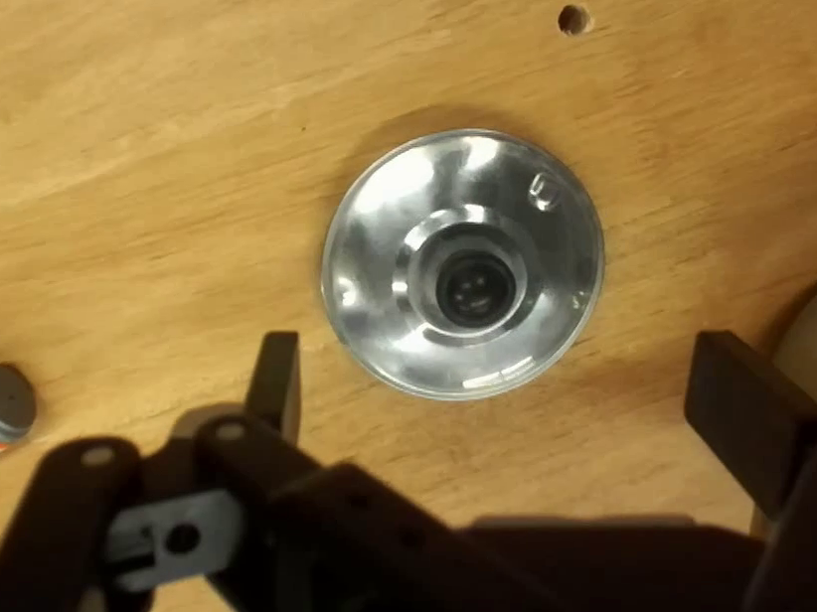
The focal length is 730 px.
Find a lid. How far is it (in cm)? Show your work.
Position in the image: (461, 251)
Opposite edges: (400, 389), (524, 141)
Span in pixels = √((524 - 400)² + (389 - 141)²) = 277 px
Actual span ≈ 9.4 cm
Depth = focal length × actual span / span in pixels = 730 × 9.4 / 277 = 24.8 cm
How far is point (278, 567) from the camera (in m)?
0.10
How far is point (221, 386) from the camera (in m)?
0.27
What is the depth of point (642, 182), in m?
0.25
